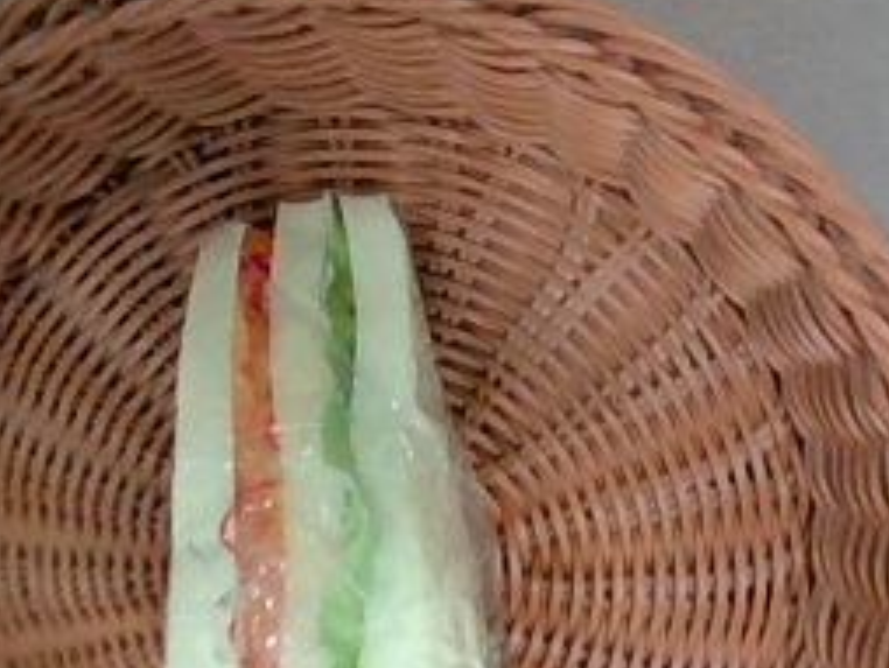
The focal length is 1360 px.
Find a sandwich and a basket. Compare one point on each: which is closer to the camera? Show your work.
Sandwich: pixel (316, 564), depth ≈ 24.8 cm
Basket: pixel (764, 351), depth ≈ 31.4 cm
Compare the depths: 24.8 < 31.4
Answer: sandwich
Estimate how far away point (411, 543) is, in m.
0.254
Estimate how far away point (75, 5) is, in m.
0.271
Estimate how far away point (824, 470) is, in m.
0.315
